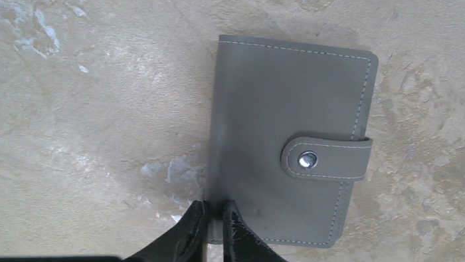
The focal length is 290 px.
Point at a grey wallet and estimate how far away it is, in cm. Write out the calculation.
Position in the image: (290, 145)
Opposite edges: (281, 243), (299, 43)
Size in the image = √((299 - 281)² + (243 - 43)²) = 201 px
Real size ≈ 10.1 cm
Depth = focal length × real size / size in the image = 290 × 10.1 / 201 = 14.6 cm
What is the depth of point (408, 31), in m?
0.14
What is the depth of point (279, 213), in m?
0.15
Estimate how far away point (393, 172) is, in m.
0.17
